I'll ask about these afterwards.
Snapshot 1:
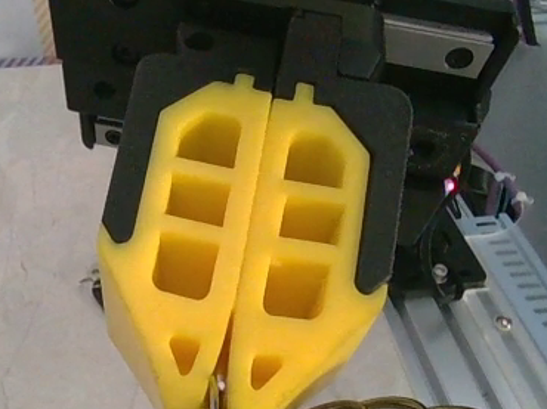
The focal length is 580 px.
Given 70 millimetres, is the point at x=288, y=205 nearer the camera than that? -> Nope
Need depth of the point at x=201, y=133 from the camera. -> Approximately 107 millimetres
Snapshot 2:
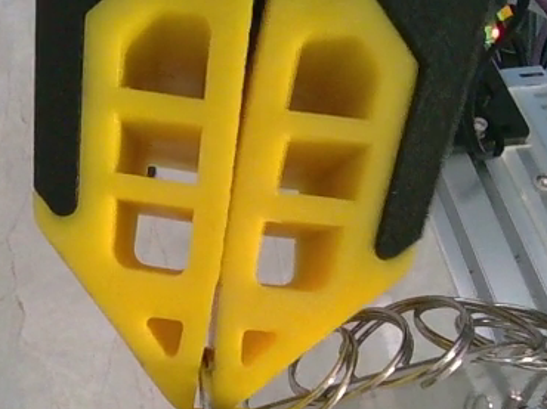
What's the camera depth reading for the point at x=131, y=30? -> Approximately 69 millimetres
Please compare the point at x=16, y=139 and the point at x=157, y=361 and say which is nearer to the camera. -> The point at x=157, y=361
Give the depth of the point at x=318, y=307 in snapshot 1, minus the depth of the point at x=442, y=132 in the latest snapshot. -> 24 millimetres
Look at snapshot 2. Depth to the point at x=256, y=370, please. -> Approximately 83 millimetres
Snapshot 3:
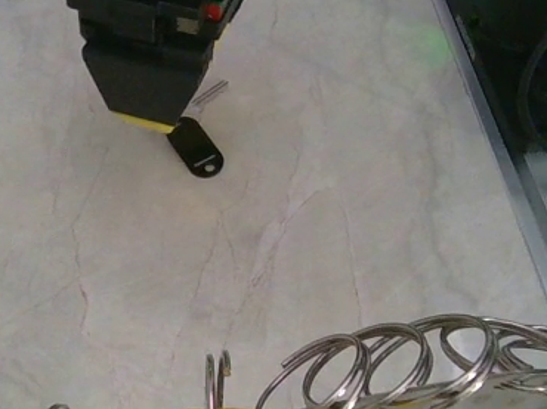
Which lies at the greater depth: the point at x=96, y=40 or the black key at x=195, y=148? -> The black key at x=195, y=148
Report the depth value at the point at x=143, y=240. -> Approximately 318 millimetres
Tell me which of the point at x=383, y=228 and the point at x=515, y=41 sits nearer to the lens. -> The point at x=383, y=228
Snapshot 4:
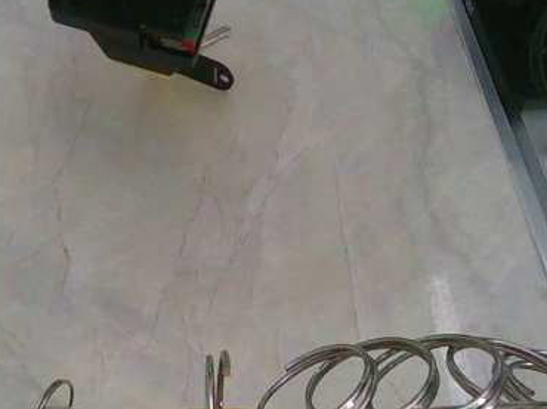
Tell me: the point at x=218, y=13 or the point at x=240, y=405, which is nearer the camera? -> The point at x=240, y=405
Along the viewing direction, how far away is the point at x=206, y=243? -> Approximately 294 millimetres
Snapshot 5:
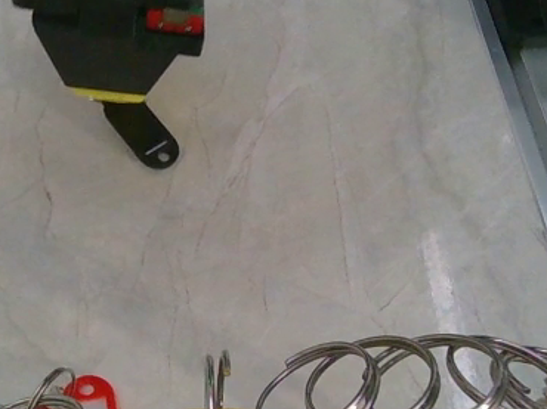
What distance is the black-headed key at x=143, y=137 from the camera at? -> Approximately 286 millimetres
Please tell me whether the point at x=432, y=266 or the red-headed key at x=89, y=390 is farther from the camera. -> The point at x=432, y=266
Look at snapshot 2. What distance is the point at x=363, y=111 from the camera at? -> Approximately 76 millimetres
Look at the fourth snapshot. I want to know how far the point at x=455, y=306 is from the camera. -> Approximately 282 millimetres
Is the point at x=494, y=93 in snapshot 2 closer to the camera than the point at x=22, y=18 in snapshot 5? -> Nope
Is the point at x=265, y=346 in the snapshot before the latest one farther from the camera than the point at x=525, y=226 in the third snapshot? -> Nope
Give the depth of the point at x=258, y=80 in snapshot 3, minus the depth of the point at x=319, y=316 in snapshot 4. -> 116 millimetres
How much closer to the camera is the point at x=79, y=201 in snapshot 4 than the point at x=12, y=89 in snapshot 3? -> 83 millimetres
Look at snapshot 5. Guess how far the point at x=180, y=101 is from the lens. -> Approximately 310 millimetres
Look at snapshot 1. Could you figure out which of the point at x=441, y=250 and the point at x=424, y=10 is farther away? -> The point at x=441, y=250
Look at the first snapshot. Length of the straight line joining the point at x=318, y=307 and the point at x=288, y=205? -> Approximately 18 millimetres
